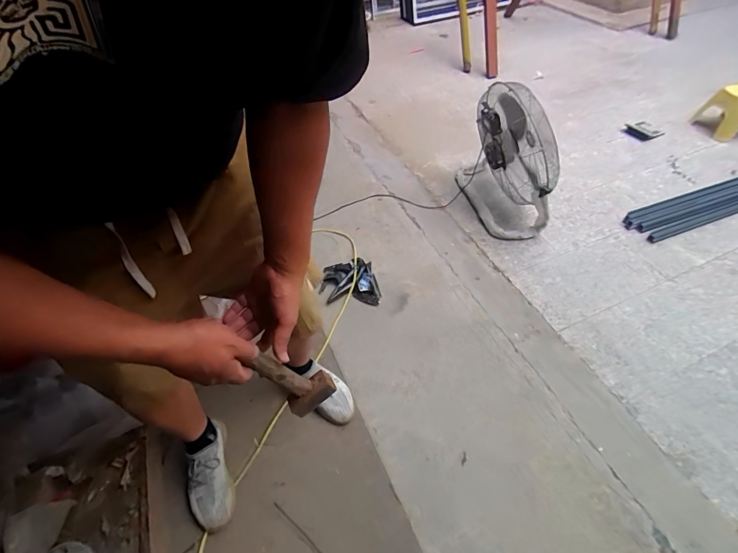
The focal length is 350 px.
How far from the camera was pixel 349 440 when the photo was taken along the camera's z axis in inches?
41.51

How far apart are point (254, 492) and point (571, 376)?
1080 millimetres

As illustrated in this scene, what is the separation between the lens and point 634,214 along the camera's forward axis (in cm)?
163.9

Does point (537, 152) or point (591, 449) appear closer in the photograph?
point (591, 449)

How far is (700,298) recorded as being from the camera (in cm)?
140.4

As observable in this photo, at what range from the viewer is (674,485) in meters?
1.062

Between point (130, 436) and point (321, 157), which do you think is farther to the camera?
point (130, 436)

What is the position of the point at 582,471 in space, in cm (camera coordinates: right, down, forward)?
(61.2, 55.8, 101.7)

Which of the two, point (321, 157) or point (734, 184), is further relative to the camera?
point (734, 184)

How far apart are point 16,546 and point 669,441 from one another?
1689 mm

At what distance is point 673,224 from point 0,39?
2.090 metres

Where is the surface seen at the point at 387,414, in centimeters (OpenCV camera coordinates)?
(5.9, 43.2, 111.3)

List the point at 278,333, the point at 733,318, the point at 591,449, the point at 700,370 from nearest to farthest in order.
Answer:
the point at 278,333 → the point at 591,449 → the point at 700,370 → the point at 733,318

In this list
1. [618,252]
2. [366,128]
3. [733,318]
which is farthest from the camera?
[366,128]

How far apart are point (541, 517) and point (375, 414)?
511mm

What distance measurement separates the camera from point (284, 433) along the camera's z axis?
1.075 meters

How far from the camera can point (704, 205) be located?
4.999ft

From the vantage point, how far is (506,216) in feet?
5.823

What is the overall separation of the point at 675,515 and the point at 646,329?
58.5 cm

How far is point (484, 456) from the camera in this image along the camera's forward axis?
3.402ft

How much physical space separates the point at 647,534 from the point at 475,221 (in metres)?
1.254

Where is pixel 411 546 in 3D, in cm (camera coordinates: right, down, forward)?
(10.8, 68.2, 89.7)

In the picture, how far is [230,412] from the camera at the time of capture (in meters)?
1.083
